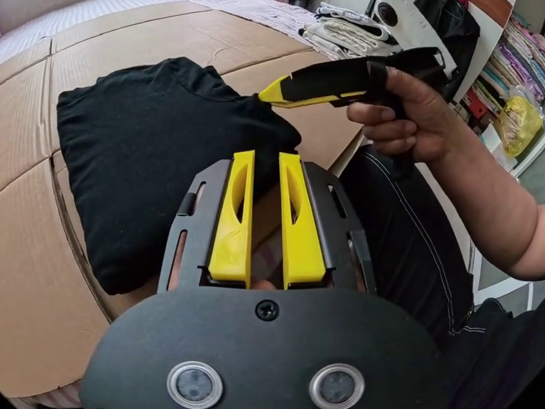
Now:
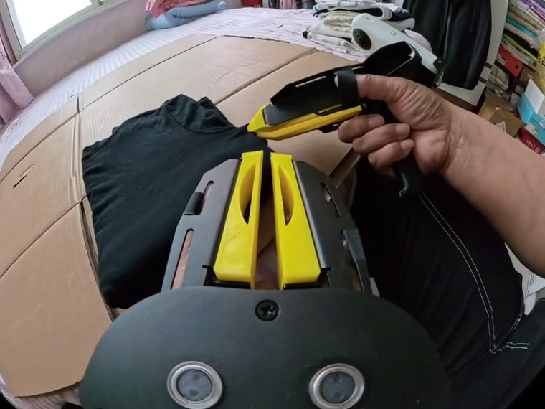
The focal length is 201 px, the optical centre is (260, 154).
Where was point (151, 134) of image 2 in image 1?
[146, 91]
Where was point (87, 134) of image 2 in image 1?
[60, 79]
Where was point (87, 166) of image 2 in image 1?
[63, 114]
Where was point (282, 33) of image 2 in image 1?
[277, 24]
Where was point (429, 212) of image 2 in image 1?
[404, 210]
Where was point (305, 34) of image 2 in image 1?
[301, 32]
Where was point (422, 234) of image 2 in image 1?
[396, 228]
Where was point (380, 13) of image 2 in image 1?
[379, 32]
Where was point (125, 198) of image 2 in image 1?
[117, 158]
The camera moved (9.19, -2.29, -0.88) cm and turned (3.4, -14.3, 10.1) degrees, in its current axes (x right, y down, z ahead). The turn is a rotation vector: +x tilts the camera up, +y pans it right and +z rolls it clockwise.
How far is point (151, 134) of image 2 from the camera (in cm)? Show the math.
Same point in image 1: (146, 91)
Lens distortion: too large to triangulate
Depth ≈ 38.9 cm
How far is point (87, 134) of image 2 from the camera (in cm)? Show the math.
Same point in image 1: (60, 79)
Lens distortion: too large to triangulate
Depth ≈ 49.0 cm
